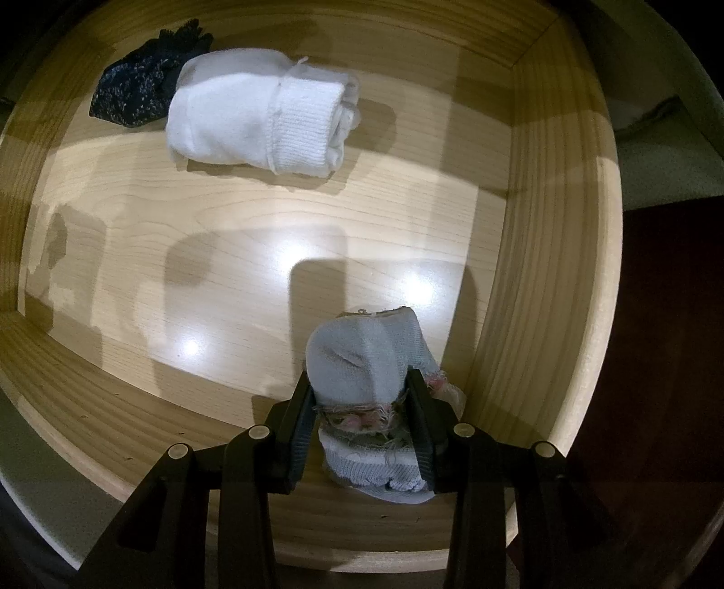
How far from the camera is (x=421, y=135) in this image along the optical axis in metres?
0.127

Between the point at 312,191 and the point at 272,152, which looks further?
the point at 312,191

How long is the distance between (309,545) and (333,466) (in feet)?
0.128

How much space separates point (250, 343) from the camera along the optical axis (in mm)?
130

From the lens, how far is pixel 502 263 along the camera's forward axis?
135 millimetres

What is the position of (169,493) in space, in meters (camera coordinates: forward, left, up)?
(0.045, 0.047, -0.046)

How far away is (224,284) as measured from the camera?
126 mm

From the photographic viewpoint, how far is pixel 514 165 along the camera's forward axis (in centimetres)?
13.1

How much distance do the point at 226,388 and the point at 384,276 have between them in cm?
10.0

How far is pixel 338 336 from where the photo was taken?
0.100m

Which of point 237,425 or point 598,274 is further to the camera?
point 237,425

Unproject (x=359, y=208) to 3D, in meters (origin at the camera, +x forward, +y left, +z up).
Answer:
(0.128, 0.001, 0.047)

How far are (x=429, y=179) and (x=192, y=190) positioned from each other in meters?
0.125

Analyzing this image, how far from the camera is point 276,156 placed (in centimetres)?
9.3

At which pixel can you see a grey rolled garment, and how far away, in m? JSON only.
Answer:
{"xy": [362, 363], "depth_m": 0.097}

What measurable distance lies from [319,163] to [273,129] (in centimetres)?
2.3

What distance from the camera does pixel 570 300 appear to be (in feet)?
0.281

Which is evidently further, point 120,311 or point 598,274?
point 120,311
